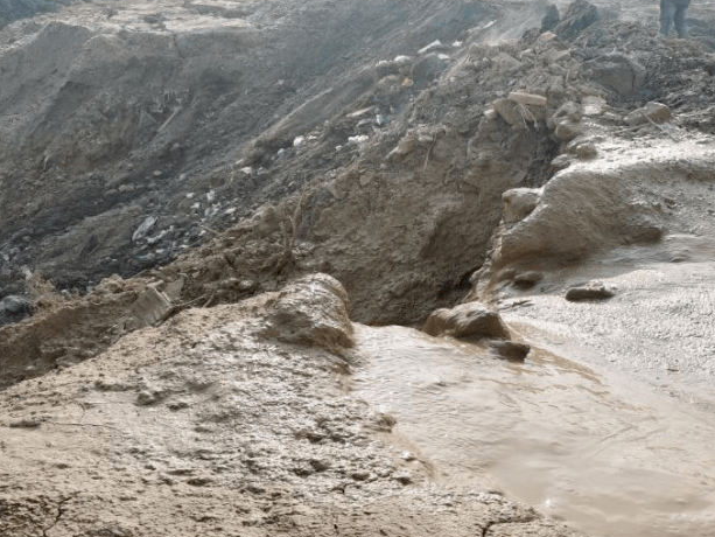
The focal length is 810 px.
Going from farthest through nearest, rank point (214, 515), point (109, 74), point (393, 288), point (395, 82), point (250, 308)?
point (109, 74) > point (395, 82) > point (393, 288) > point (250, 308) > point (214, 515)

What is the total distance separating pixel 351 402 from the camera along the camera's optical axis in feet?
9.80

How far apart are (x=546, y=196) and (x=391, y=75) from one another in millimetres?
6482

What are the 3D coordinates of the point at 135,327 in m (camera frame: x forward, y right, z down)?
(5.51, -1.49, 0.40)

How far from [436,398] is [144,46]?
1245 centimetres

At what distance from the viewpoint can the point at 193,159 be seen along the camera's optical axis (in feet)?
40.0

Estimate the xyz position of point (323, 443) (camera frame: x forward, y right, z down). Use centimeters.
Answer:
(270, -11, 59)

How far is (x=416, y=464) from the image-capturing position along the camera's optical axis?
255cm

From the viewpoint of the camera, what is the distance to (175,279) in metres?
7.04

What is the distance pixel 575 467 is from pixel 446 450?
432 mm

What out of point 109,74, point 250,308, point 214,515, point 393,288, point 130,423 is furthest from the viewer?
point 109,74

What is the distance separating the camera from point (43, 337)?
213 inches

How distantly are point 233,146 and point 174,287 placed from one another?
5572 mm

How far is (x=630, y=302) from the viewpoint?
456cm

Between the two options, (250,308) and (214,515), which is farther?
(250,308)

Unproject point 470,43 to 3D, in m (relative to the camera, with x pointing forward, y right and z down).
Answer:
(12.58, 1.74, -3.43)

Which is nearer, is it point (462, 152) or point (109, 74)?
point (462, 152)

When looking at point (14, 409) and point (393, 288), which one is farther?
point (393, 288)

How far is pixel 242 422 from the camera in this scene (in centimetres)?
284

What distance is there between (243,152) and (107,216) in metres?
2.01

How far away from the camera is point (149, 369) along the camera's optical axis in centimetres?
327

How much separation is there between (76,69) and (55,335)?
9.34 m

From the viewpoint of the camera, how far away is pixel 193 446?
2700mm
